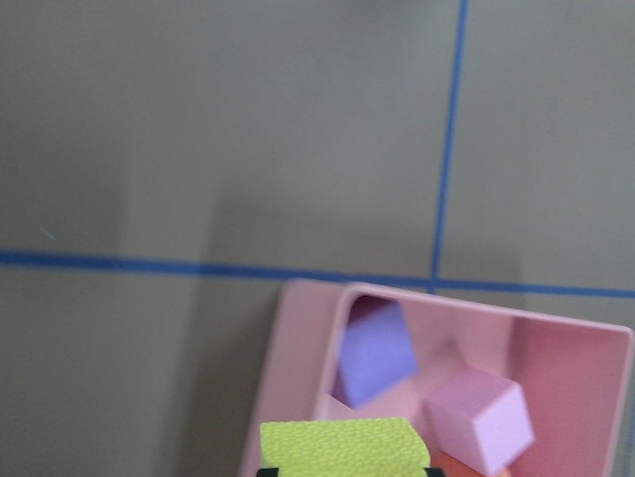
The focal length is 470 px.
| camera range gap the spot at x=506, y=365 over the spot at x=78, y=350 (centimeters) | 19.4 |
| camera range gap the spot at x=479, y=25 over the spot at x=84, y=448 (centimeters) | 14.1 |
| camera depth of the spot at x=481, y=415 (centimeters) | 39.3 |
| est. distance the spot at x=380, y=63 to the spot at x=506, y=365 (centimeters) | 33.3 |
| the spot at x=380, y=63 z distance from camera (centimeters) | 39.5 |
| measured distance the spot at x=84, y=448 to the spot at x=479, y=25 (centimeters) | 48.0 |
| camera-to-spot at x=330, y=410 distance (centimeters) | 39.0 |
